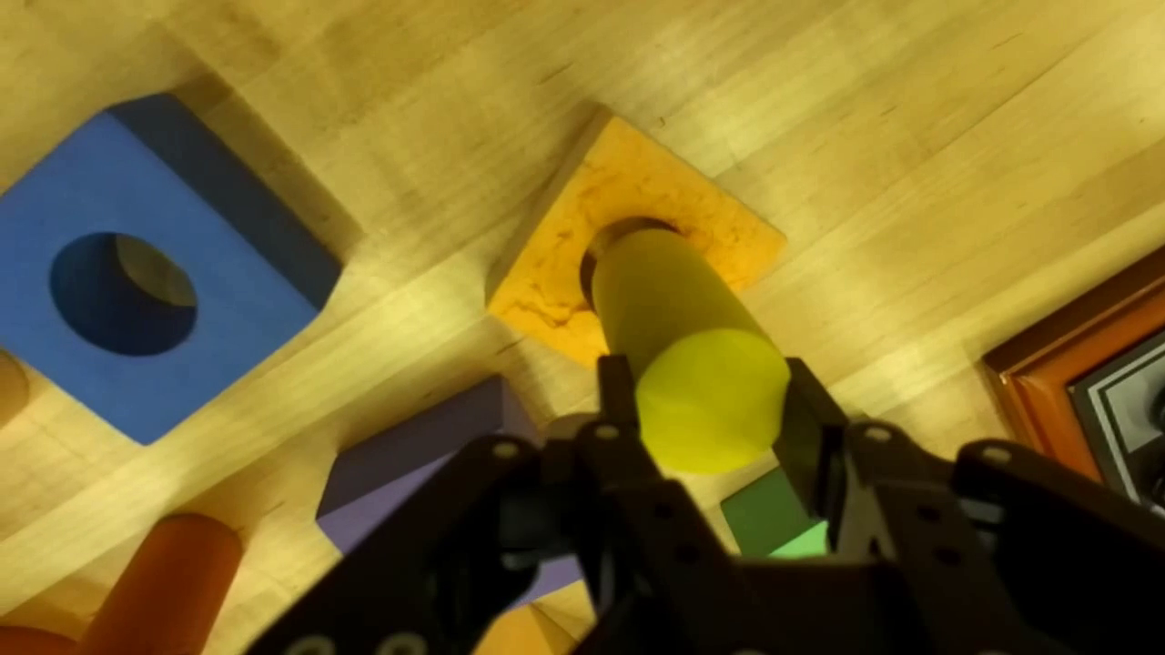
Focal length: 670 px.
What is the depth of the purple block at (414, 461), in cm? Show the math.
Actual size: about 8.0 cm
Edges: (316, 519), (519, 400)
Apparent size = sqrt((519 - 316)^2 + (519 - 400)^2) = 235 px
Distance from the camera = focal length * actual size / apparent size = 670 * 8.0 / 235 = 22.8 cm
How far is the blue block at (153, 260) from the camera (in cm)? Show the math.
Actual size: about 8.3 cm
Edges: (37, 370), (250, 171)
Apparent size = sqrt((250 - 37)^2 + (370 - 171)^2) = 291 px
Distance from the camera = focal length * actual size / apparent size = 670 * 8.3 / 291 = 19.1 cm
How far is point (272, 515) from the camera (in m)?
0.270
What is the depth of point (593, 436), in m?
0.124
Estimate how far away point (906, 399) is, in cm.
28.2
